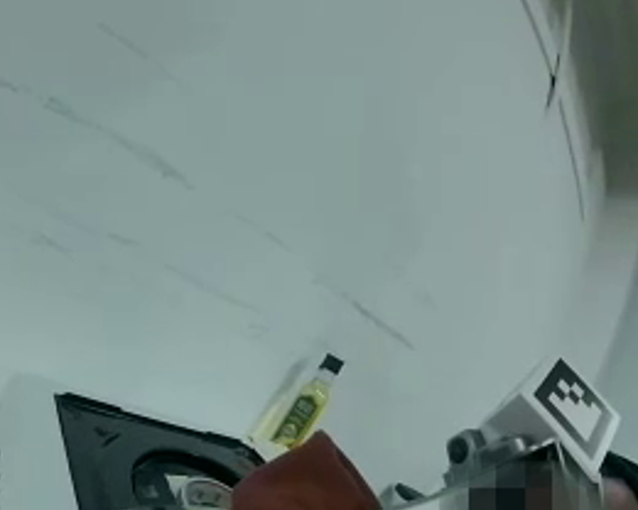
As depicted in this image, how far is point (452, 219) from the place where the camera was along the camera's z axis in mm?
933

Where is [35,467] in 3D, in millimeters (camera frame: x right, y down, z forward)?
(-143, 114, 135)

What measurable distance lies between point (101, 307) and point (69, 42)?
0.322 meters

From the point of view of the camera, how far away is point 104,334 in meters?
0.409

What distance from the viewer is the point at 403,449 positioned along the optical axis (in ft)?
3.606

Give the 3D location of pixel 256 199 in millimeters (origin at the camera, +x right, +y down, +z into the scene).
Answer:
(-85, -80, 540)

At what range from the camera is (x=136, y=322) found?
43.9 cm

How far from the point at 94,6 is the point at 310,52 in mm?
313

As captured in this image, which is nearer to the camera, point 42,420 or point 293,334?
point 42,420

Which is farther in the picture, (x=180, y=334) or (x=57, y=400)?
(x=180, y=334)

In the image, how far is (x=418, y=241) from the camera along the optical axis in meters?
0.849

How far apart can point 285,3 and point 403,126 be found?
0.313 meters

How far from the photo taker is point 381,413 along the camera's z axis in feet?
3.062

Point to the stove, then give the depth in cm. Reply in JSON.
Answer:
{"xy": [111, 447], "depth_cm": 19.8}

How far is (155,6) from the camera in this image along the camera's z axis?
1.292 feet

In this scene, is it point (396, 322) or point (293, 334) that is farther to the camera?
point (396, 322)

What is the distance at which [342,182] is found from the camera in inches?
25.73

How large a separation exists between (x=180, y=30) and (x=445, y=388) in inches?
45.18
